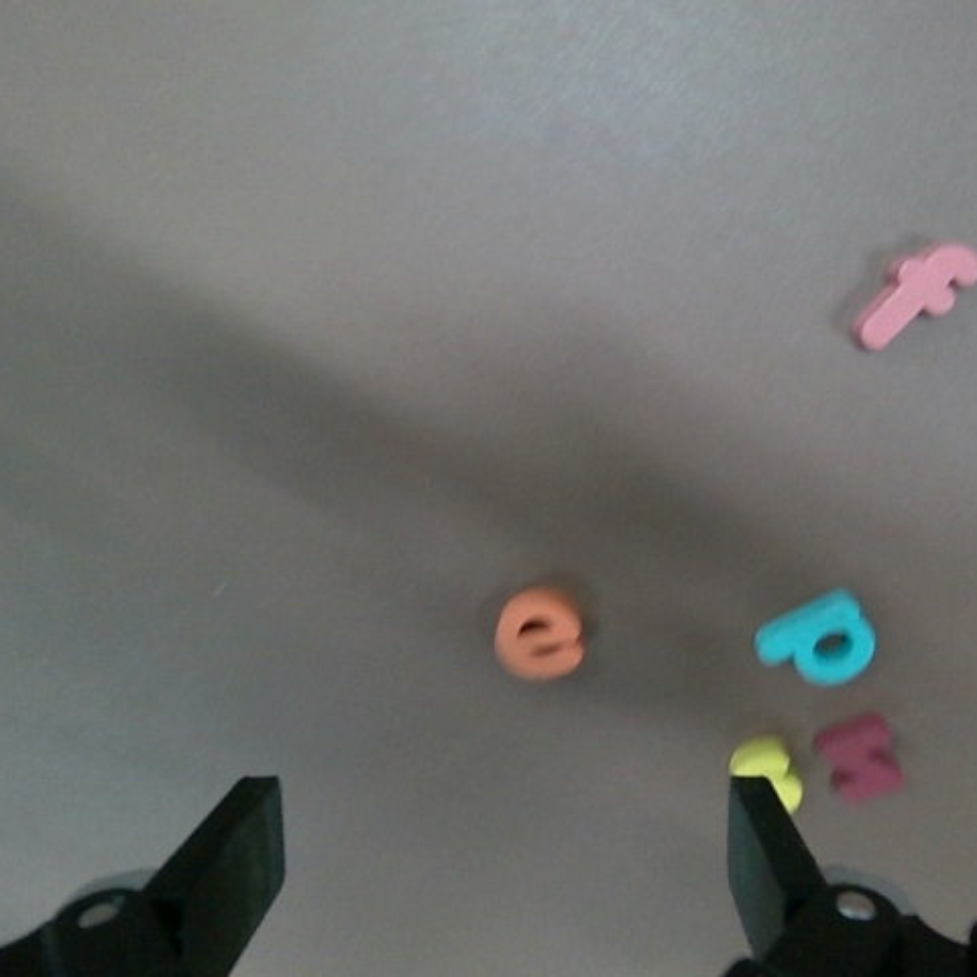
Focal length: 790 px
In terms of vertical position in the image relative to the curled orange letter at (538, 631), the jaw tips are further down.
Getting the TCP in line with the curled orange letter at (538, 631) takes 0.2 in right and 0.6 in up.
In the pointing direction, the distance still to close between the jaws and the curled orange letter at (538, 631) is 2.8 in.
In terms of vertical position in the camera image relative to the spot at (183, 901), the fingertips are further up.
